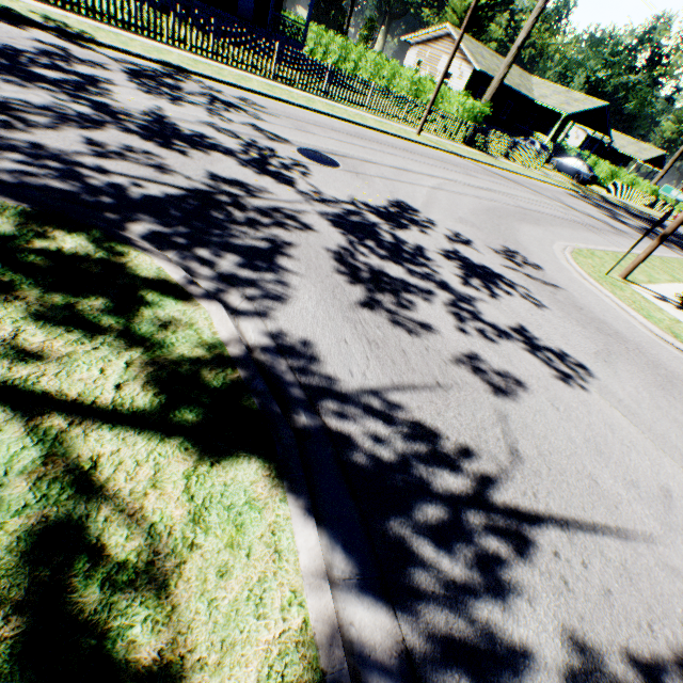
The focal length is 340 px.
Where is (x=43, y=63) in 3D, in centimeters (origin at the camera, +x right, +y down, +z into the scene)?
(-582, -542, 666)

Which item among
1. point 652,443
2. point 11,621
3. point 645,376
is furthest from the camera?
point 645,376

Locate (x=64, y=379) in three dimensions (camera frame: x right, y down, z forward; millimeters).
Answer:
(-1818, 249, 2242)

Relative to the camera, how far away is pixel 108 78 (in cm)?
736

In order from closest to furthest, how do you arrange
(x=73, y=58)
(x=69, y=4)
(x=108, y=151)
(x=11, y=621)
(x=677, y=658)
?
1. (x=11, y=621)
2. (x=677, y=658)
3. (x=108, y=151)
4. (x=73, y=58)
5. (x=69, y=4)

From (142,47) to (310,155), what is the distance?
700cm

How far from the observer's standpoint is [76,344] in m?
2.45

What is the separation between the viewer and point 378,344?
12.6 feet

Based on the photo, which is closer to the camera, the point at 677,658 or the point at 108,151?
the point at 677,658

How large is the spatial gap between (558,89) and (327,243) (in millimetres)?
50059

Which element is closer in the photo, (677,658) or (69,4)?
(677,658)

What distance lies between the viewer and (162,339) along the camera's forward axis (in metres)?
2.74

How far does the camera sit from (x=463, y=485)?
282 cm

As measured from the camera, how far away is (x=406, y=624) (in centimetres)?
197

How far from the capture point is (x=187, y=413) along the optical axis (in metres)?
2.36

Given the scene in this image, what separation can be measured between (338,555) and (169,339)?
2.03 meters

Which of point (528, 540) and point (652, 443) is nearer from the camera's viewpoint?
point (528, 540)

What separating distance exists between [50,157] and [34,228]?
1.88m

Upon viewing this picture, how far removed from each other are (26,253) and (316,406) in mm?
2790

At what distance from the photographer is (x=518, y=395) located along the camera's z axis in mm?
4039

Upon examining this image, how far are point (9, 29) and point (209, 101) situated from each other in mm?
4191

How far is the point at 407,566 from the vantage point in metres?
2.21

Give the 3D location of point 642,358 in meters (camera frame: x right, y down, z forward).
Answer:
(5.51, 0.30, 6.24)
